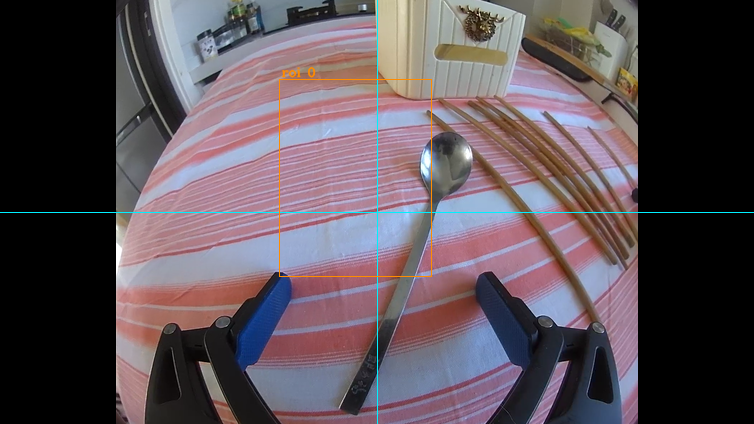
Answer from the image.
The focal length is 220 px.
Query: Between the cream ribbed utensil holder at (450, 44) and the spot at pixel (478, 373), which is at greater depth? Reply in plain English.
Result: That's the cream ribbed utensil holder at (450, 44).
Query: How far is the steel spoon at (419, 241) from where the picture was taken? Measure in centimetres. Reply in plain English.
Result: Around 12.2 centimetres.
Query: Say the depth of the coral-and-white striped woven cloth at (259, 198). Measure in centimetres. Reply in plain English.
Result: About 14.6 centimetres from the camera.
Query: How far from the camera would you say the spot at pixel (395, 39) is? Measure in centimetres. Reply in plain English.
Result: 17.7 centimetres or so.
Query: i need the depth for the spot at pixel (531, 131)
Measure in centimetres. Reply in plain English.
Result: Estimated at 18.4 centimetres.
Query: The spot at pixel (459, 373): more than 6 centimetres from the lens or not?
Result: Yep
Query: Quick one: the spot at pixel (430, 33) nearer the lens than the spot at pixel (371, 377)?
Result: Nope
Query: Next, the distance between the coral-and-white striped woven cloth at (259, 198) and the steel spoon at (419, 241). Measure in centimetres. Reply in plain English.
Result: Estimated: 11.7 centimetres.
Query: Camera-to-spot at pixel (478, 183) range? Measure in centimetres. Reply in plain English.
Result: Estimated at 14.5 centimetres.
